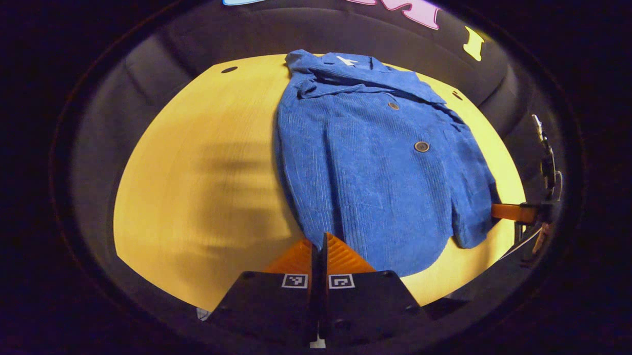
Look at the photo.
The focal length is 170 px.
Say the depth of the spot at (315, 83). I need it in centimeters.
approx. 26.1 centimeters

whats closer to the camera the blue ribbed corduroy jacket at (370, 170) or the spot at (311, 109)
the blue ribbed corduroy jacket at (370, 170)

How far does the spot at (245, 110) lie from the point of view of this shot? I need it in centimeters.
approx. 22.7 centimeters

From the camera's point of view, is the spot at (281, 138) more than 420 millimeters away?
no

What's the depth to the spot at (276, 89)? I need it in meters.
approx. 0.259 meters

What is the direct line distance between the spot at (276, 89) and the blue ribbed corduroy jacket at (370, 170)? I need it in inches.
approx. 9.4 inches

